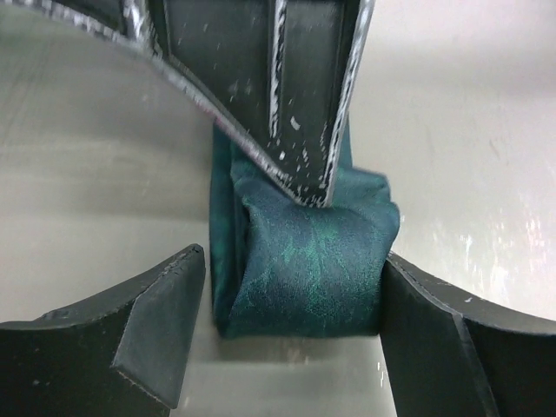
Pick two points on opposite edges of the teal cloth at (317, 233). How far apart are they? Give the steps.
Physical span: about 7.9 cm
Opposite edges: (210, 232), (395, 235)
Span in pixels = sqrt((395 - 210)^2 + (235 - 232)^2) = 185 px
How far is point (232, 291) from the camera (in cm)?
14.1
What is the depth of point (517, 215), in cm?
17.7
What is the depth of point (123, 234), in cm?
15.3
